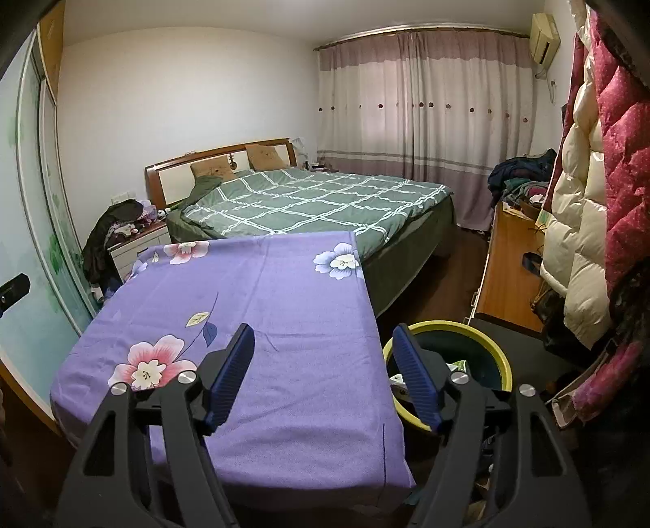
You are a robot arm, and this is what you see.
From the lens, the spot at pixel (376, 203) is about 5.0 ft away.
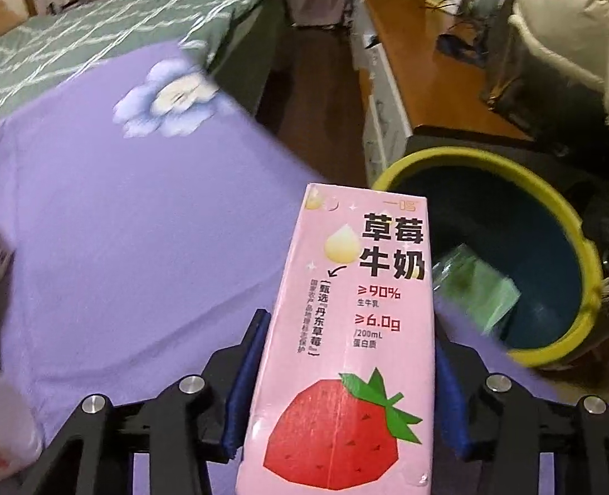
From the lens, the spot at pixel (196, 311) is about 0.6 ft away.
